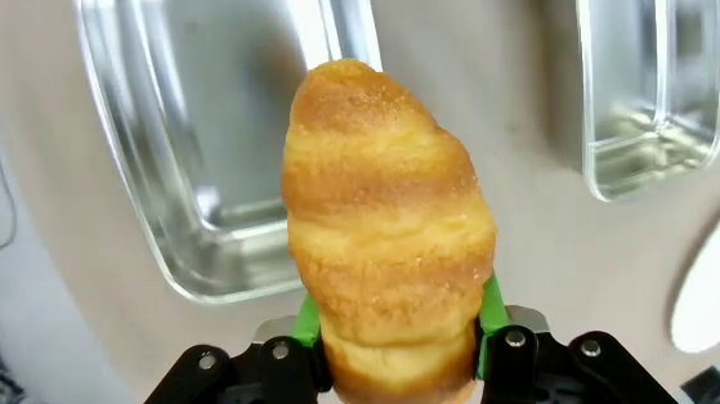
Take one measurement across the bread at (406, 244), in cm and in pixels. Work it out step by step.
True size ~ 5.1 cm
Edges: (301, 279), (492, 216)
Size in pixels = sqrt((492 - 301)**2 + (279 - 216)**2) = 201 px
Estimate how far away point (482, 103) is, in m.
0.279
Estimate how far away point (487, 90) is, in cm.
27.6
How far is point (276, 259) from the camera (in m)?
0.252
